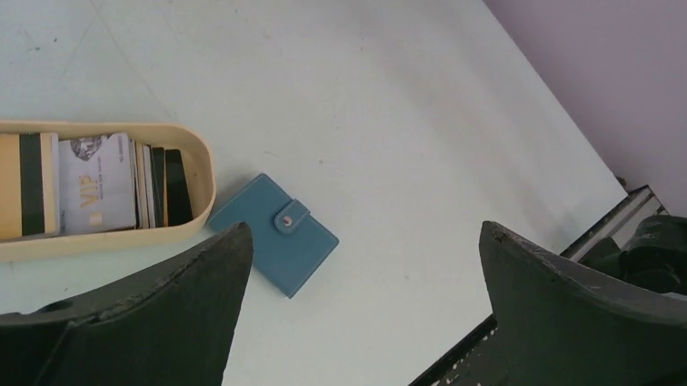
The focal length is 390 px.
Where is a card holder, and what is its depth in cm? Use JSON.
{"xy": [293, 242], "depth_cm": 36.7}
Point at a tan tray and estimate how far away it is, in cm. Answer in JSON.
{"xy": [170, 136], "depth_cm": 35.4}
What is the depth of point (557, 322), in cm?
8.8
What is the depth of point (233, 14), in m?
0.49
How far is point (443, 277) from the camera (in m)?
0.45
